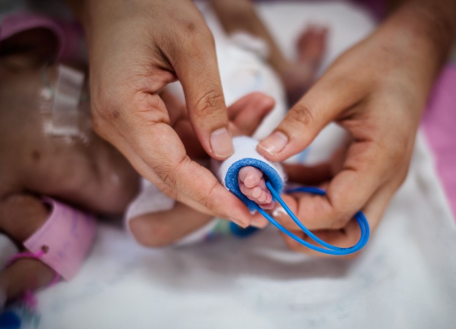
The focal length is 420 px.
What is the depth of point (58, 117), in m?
0.303
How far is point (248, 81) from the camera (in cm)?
33.2
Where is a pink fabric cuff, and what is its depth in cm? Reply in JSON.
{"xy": [64, 238], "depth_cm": 28.9}
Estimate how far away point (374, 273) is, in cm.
27.0
